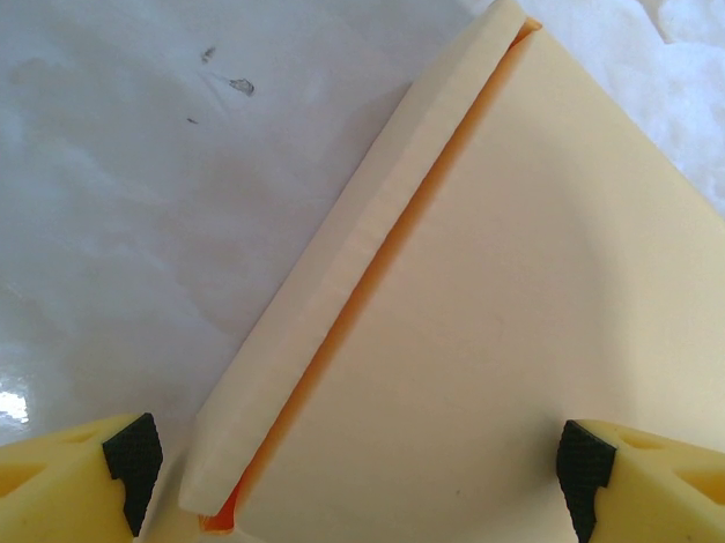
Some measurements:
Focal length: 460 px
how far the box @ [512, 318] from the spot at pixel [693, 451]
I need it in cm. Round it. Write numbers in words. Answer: Four centimetres
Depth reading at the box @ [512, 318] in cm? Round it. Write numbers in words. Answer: Nine centimetres
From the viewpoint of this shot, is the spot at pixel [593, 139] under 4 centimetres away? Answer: No
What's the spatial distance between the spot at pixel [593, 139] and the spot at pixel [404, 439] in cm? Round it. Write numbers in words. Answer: Seven centimetres
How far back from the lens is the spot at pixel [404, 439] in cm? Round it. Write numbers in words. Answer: Eight centimetres
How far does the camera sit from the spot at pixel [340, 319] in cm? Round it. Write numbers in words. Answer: Eight centimetres
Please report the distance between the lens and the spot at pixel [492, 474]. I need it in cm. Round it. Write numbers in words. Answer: Nine centimetres
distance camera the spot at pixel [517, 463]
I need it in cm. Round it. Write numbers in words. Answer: Nine centimetres
